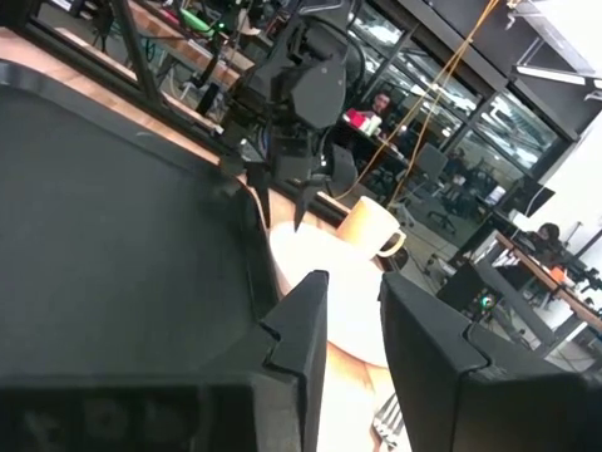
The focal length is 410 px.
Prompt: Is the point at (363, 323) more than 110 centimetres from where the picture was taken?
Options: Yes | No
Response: No

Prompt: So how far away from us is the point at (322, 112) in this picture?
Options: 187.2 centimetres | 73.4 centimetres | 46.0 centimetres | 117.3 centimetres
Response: 46.0 centimetres

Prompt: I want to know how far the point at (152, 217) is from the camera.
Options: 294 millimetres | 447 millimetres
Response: 447 millimetres

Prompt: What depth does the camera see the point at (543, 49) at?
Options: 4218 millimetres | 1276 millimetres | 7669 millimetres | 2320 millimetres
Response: 4218 millimetres

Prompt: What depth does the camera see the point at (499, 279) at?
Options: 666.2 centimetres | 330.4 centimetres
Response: 330.4 centimetres

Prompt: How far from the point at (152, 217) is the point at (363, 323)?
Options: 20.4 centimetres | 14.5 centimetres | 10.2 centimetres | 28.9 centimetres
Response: 28.9 centimetres

